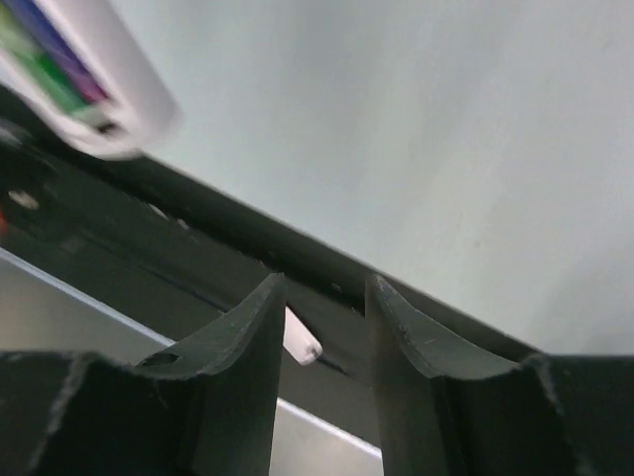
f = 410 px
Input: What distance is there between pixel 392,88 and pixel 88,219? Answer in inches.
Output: around 11.5 inches
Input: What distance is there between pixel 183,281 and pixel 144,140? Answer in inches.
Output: around 9.4 inches
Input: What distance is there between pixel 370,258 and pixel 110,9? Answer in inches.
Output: around 9.7 inches
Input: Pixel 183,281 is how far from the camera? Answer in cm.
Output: around 37.6 centimetres
